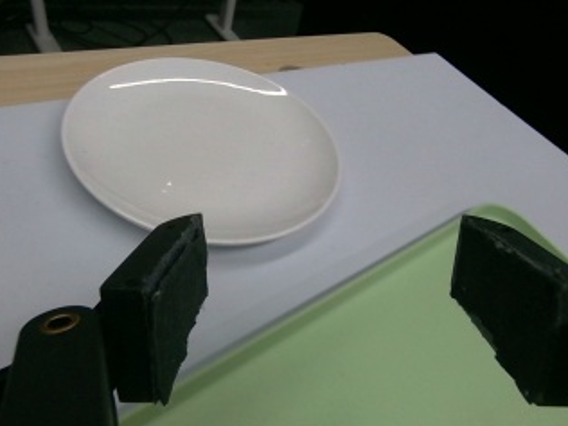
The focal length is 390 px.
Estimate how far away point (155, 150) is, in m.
0.291
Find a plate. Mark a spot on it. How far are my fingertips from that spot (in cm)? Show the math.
Where the fingertips would meet: pixel (329, 241), depth ≈ 11.4 cm
Plate: pixel (191, 139), depth ≈ 30.9 cm
Forward = object depth − fingertip depth = 30.9 − 11.4 = 19.5 cm
Right of the fingertips ≈ -9.3 cm
Down from the fingertips ≈ -6.8 cm
Total distance = √(forward² + right² + down²) = √(19.5² + (-9.3)² + (-6.8)²) = 22.6 cm
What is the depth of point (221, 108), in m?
0.342
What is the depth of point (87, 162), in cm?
25.4
